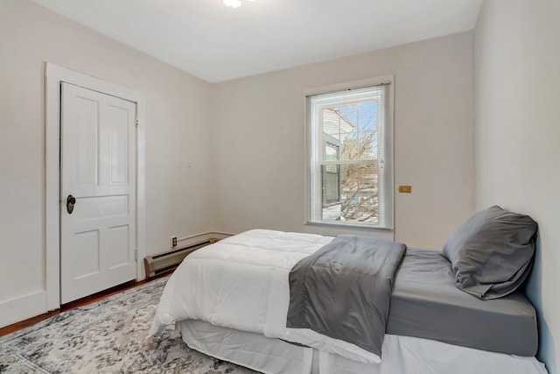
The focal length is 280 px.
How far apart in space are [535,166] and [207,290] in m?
1.81

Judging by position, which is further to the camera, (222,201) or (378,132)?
(222,201)

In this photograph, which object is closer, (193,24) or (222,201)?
(193,24)

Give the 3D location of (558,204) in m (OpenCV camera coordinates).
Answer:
(1.01, 0.06, 1.02)

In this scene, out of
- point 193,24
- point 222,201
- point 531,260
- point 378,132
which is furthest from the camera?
point 222,201

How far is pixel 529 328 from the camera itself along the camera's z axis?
1.10 m

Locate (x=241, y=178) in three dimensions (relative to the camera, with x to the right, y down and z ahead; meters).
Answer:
(-0.56, -0.13, 4.09)

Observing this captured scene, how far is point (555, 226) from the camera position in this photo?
1.05 metres

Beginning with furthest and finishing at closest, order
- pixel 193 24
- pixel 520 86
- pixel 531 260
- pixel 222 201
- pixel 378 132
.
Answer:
1. pixel 222 201
2. pixel 378 132
3. pixel 193 24
4. pixel 520 86
5. pixel 531 260

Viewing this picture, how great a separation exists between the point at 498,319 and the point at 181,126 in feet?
12.2

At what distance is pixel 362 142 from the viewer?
3.32 m

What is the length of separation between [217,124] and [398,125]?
2566 millimetres

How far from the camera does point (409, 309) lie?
1276 mm

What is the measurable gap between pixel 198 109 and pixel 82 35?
1580 mm

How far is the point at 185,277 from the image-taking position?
5.97 feet

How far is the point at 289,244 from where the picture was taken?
2.10 metres

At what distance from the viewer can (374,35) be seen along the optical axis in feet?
9.45

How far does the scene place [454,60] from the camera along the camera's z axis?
2850mm

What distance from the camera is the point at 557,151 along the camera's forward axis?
1.03m

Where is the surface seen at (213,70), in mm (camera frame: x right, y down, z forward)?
(-896, -1579, 3807)

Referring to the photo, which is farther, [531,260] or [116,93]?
[116,93]

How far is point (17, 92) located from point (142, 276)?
2134 millimetres

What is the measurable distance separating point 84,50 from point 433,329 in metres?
3.55
